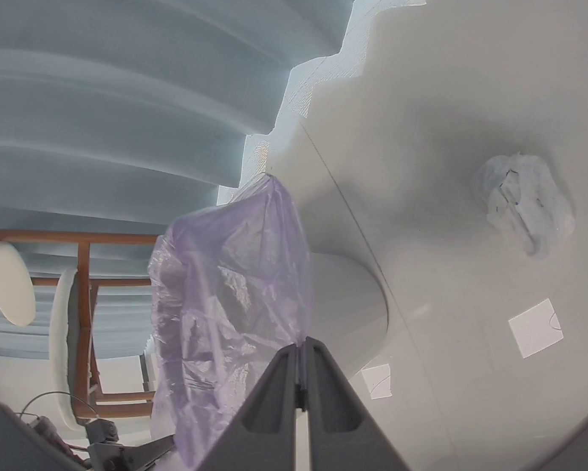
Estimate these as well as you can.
Q: Is the spot at pixel (102, 249) farther from the camera than the spot at pixel (434, 260)?
A: yep
Q: What is the depth value of the spot at pixel (484, 255)?
A: About 18.9 centimetres.
Q: Does the spot at pixel (445, 365) lie beyond 50 centimetres of the camera?
A: nope
Q: The spot at pixel (486, 212) is how far from the camera?
A: Somewhere near 18.8 centimetres.
Q: what depth is the spot at pixel (276, 146) at
A: Looks like 50.4 centimetres.
Q: Find the depth of the spot at pixel (238, 69).
A: That's 35.7 centimetres.
